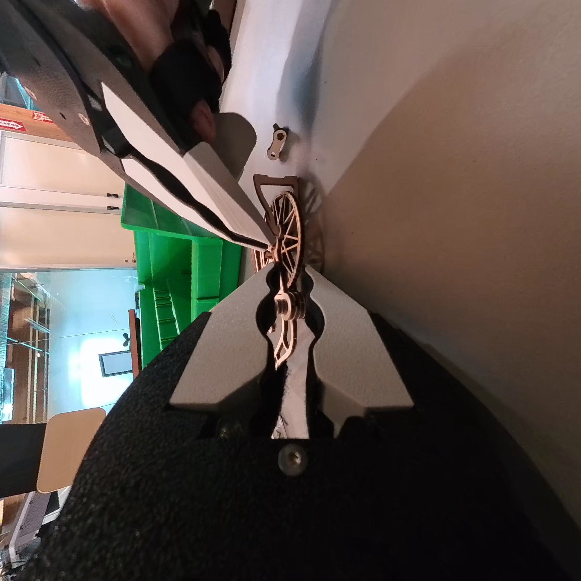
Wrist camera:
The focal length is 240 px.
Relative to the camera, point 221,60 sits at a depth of 15.6 centimeters.
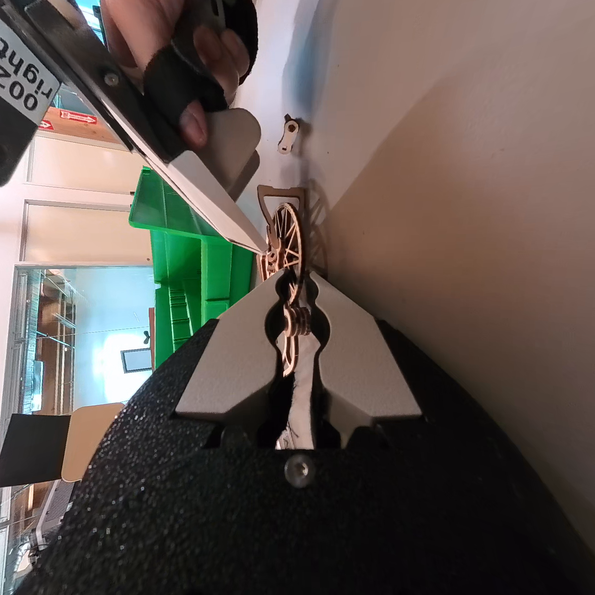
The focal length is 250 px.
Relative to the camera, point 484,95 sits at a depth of 6.8 centimeters.
